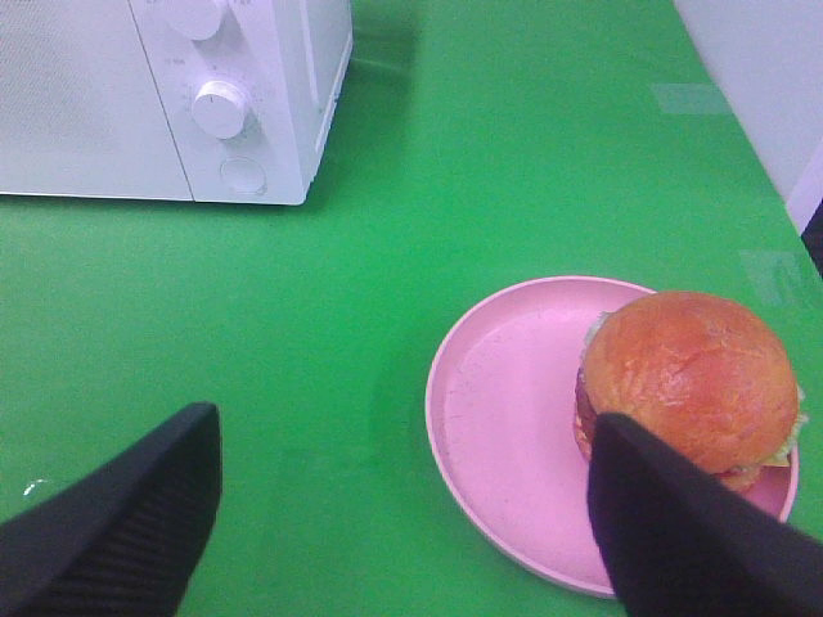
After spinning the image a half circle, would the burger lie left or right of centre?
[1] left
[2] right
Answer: 1
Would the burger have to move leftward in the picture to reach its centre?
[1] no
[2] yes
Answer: 2
